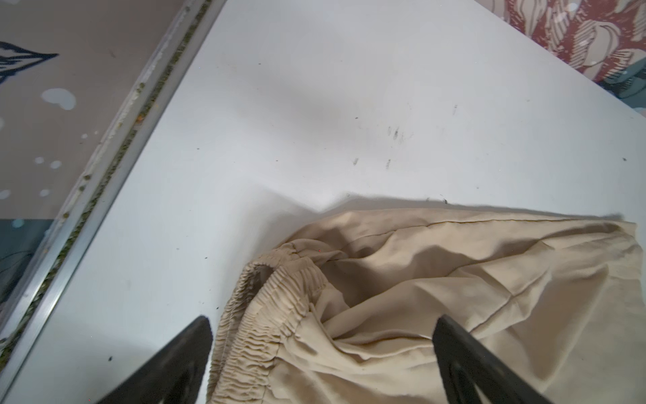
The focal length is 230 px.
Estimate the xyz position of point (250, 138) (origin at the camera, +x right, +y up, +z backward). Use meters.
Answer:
(-0.076, 0.058, -0.245)

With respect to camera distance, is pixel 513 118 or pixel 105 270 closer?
pixel 105 270

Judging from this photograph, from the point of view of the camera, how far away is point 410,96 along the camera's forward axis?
28.2cm

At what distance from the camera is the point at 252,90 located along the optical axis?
9.83 inches

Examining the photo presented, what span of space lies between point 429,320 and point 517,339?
164mm

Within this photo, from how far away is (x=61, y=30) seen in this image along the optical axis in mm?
188

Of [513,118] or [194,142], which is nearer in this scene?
[194,142]

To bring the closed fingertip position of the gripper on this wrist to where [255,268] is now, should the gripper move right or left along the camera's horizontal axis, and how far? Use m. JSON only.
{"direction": "left", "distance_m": 0.055}

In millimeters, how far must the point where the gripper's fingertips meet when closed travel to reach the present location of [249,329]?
89

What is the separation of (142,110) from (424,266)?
37.2cm

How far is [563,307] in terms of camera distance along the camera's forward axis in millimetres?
283

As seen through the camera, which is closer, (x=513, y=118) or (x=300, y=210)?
(x=300, y=210)

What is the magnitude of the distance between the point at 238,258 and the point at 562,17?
1.633 feet

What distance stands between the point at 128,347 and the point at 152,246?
8.8 cm

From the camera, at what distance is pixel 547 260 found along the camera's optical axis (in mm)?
278

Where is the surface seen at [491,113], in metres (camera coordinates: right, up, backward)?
(0.224, 0.103, -0.300)

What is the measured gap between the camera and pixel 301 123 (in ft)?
0.841

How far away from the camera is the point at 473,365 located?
69 millimetres

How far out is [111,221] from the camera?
0.217 metres

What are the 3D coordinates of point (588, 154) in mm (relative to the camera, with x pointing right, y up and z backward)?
(380, 56, -323)

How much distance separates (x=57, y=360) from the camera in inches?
7.95

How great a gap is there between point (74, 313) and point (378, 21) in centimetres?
43.1

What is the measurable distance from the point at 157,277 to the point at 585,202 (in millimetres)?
538

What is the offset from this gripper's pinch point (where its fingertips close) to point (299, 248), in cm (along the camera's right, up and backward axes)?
(-2.0, 0.4, -12.9)

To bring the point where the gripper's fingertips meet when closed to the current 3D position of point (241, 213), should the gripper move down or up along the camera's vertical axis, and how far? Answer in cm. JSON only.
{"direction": "up", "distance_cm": 3.5}
